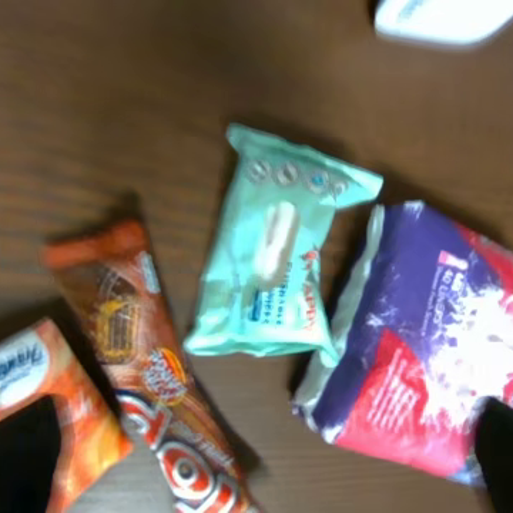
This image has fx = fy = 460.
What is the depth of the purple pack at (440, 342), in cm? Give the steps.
Real size: about 12.7 cm
Endpoints: (391, 460), (485, 238)
Apparent size = sqrt((485 - 391)^2 + (460 - 238)^2) = 241 px
Depth = focal length * real size / apparent size = 460 * 12.7 / 241 = 24.2 cm
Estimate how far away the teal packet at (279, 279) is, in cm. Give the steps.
Real size: about 11.0 cm
Endpoints: (265, 355), (306, 146)
Apparent size = sqrt((306 - 265)^2 + (355 - 146)^2) = 213 px
Depth = focal length * real size / apparent size = 460 * 11.0 / 213 = 23.8 cm
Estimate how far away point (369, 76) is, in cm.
29.2
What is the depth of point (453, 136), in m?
0.311
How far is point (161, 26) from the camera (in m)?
0.253
